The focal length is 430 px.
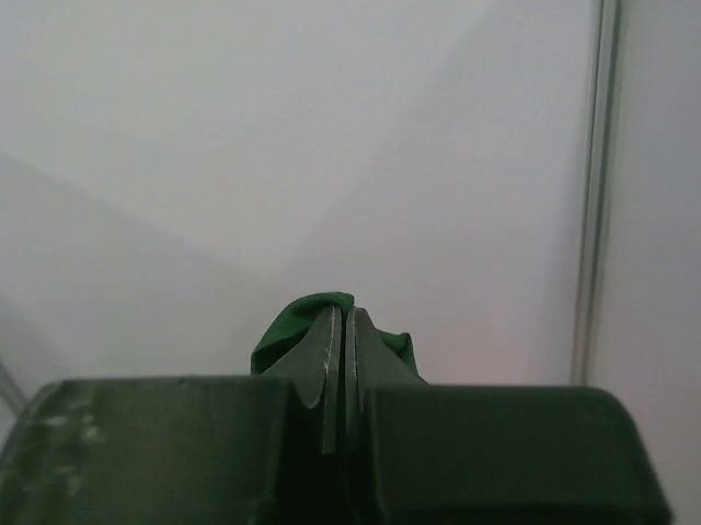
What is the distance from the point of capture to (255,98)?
627mm

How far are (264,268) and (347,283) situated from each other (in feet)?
0.503

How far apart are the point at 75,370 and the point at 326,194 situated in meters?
0.711

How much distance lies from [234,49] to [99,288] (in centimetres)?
52.6

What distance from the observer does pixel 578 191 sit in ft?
2.187

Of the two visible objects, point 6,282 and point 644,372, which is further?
point 6,282

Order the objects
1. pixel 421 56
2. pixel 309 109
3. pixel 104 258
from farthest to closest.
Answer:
1. pixel 104 258
2. pixel 309 109
3. pixel 421 56

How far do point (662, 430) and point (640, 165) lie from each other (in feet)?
1.233

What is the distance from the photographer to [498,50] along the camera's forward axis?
0.575m

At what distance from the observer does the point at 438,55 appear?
1.911 feet

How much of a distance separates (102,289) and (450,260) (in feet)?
2.165

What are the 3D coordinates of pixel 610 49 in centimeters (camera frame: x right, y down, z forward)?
(33.1, -27.2, 54.3)

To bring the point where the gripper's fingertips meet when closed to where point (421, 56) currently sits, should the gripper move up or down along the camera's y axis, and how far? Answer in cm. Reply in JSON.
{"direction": "up", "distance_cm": 30.0}

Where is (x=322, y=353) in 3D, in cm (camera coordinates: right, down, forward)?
(-0.7, 2.0, 9.5)

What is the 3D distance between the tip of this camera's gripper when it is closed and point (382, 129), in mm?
537

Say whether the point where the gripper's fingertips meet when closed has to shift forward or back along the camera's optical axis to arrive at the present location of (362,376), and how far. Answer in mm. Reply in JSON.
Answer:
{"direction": "back", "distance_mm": 67}

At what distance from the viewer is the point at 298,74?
1.992 ft

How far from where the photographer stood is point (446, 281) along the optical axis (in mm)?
767

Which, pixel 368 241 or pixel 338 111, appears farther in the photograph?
pixel 368 241

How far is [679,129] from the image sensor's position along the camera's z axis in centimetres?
45.8

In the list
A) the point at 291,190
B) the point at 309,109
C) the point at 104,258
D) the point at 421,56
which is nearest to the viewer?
the point at 421,56

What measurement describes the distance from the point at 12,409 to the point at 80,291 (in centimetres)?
35.3

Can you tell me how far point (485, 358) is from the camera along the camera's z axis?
0.850 m

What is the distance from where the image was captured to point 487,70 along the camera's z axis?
58.8 centimetres

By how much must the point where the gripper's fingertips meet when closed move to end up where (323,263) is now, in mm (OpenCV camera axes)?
(-48, -16, 613)

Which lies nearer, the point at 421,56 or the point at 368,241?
the point at 421,56

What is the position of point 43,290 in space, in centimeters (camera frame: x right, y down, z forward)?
(-60.5, 5.6, 83.1)
